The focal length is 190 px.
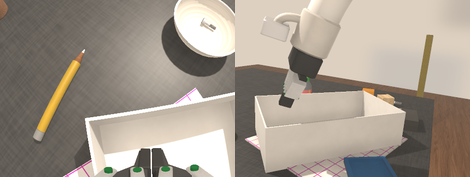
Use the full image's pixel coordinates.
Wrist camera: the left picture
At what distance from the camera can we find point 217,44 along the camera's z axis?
25.6 centimetres

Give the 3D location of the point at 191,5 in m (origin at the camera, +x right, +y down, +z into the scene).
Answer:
(0.115, -0.133, 0.257)

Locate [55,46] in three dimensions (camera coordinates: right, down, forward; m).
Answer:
(-0.094, -0.061, 0.262)

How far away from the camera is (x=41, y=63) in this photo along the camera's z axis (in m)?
0.256

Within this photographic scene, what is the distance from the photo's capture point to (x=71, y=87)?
0.812ft

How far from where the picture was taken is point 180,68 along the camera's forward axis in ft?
0.830

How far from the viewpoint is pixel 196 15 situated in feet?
0.878

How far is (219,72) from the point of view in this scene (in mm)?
251

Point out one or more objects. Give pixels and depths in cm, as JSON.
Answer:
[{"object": "bowl", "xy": [203, 34], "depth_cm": 26.3}, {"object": "marker", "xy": [57, 97], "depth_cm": 23.2}]

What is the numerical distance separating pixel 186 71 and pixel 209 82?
0.039 m

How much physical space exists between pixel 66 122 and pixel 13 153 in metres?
0.094

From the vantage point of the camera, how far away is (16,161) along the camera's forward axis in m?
0.223

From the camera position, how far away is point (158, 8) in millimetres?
278
